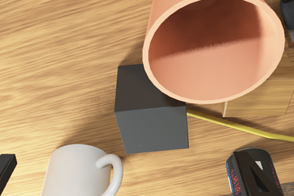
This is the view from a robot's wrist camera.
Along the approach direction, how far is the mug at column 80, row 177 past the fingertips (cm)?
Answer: 17.0 centimetres.
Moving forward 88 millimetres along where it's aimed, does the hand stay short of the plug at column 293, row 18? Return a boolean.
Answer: True
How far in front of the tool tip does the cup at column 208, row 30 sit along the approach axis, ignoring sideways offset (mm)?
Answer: 143 millimetres.
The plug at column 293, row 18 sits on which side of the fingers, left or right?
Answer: Right.
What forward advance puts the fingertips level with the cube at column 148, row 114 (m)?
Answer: 0.131 metres.
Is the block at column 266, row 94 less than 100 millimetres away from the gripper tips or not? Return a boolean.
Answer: False
